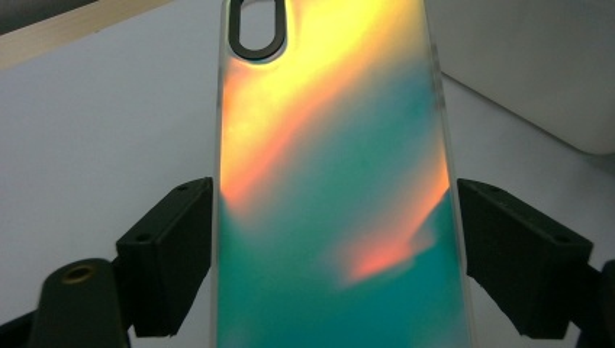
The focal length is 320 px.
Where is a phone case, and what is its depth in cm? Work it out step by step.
Pixel: (338, 270)
Edges: (219, 174), (447, 174)
Apparent size = 447 - 219 = 228 px
Physical size ~ 6.1 cm
Distance = focal length * physical size / apparent size = 320 * 6.1 / 228 = 8.6 cm
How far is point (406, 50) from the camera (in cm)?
8.9
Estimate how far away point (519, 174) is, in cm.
22.2
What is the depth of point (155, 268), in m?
0.07
